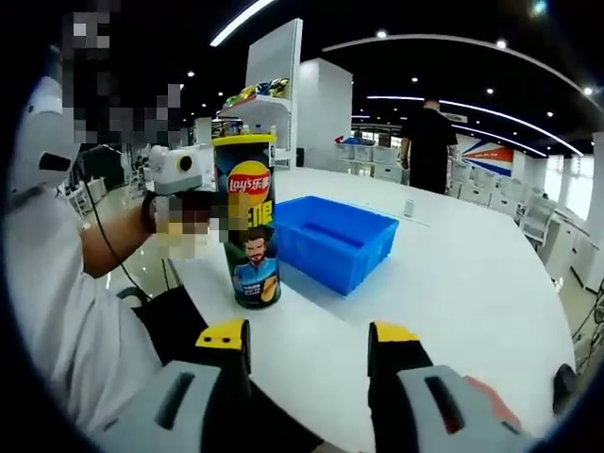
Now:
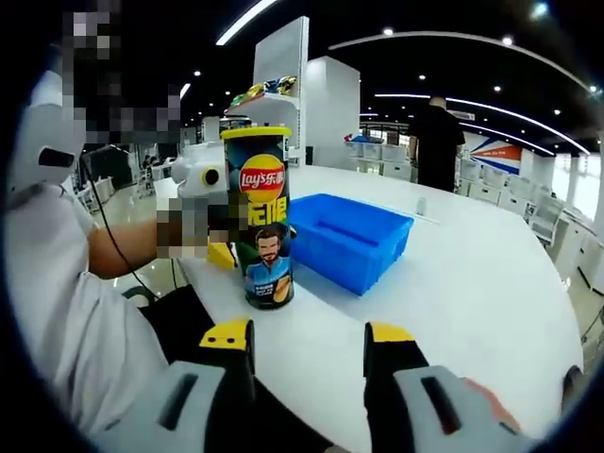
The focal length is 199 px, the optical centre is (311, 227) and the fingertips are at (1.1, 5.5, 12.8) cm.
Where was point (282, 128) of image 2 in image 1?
[269, 135]
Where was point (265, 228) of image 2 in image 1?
[252, 231]
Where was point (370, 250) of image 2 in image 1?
[355, 251]
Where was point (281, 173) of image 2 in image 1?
[267, 178]
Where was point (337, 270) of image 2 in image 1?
[323, 270]
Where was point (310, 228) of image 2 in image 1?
[296, 230]
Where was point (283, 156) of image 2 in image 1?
[269, 162]
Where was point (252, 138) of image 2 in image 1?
[239, 145]
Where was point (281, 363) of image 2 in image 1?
[270, 362]
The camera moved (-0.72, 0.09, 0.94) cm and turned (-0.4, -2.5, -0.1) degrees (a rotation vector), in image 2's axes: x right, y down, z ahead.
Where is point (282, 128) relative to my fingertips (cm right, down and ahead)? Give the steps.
In image 1: (269, 135)
Lens distortion: small
Without the rotation = (269, 135) rotated by (0.4, 2.5, 0.1) degrees = (278, 134)
Parallax in y = 134 − 128 = 6 px, too small to triangulate
Estimated depth ≈ 15.9 cm
Right of the camera ≈ -2.6 cm
Down from the camera ≈ -8.7 cm
Offset = (right, down, depth) − fingertips = (-2.6, -8.7, 15.9) − (1.1, 5.5, 12.8) = (-3.7, -14.2, 3.1) cm
Between the fingers? no
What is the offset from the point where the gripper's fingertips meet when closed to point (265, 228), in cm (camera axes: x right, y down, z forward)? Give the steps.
In image 1: (252, 231)
Lens distortion: small
Without the rotation = (252, 231) rotated by (0.4, 2.5, 0.1) degrees = (261, 229)
Parallax in x = 261 − 265 = -4 px, too small to triangulate
Estimated depth ≈ 18.8 cm
Right of the camera = (x − centre x) × depth ÷ focal length = (265 − 311) × 18.8 ÷ 199 = -4.3 cm
Down from the camera = (y − centre y) × depth ÷ focal length = (228 − 227) × 18.8 ÷ 199 = 0.1 cm
Offset = (right, down, depth) − fingertips = (-4.3, 0.1, 18.8) − (1.1, 5.5, 12.8) = (-5.4, -5.4, 6.0) cm
Between the fingers? no
